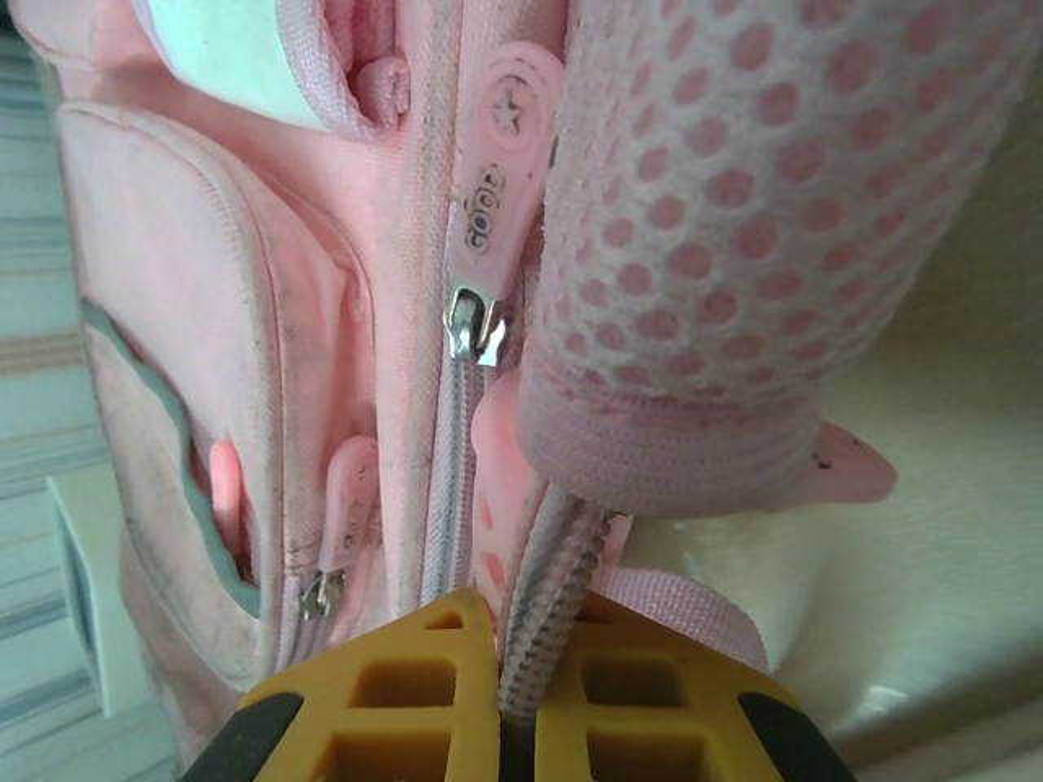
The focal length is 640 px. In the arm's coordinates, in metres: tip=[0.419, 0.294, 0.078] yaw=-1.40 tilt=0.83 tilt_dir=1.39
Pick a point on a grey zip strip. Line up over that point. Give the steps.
Grey zip strip: at (546, 603)
Spot straight below the gripper: (734, 505)
Gap right in the picture ≈ 0.024 m (as if seen from straight overhead; perspective puts the point's pixel left of the landing spot)
Gap up in the picture ≈ 0.021 m (as if seen from straight overhead; perspective puts the point's pixel below the landing spot)
Picture right, in the arm's axes = (cos(yaw), sin(yaw)) = (cos(-1.40), sin(-1.40)) = (0.170, -0.985)
Picture up, in the arm's axes = (-sin(yaw), cos(yaw)) = (0.985, 0.170)
Move = gap right × picture right + gap up × picture up = 0.024 × (0.170, -0.985) + 0.021 × (0.985, 0.170) = (0.025, -0.020) m
Goal = tip + move = (0.419, 0.294) + (0.025, -0.020) = (0.444, 0.274) m
Distance to move = √(0.025² + (-0.020)²) = 0.032 m
Lined up to begin with (within 0.02 m)? 0.032 ≥ 0.02, so no
